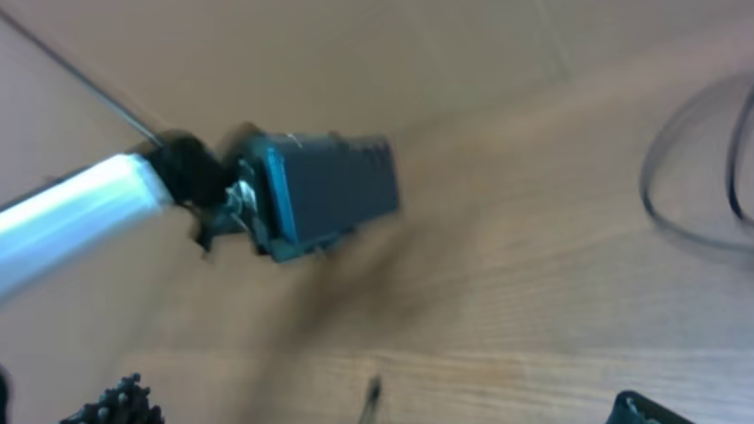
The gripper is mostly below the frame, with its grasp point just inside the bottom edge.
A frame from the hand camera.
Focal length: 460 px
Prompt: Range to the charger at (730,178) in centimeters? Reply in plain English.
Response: Somewhere near 37.0 cm.

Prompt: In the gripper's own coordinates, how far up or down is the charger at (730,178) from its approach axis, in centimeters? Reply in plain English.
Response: Shift 3.2 cm down.

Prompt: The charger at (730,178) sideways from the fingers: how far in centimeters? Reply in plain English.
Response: That's 27.8 cm right.

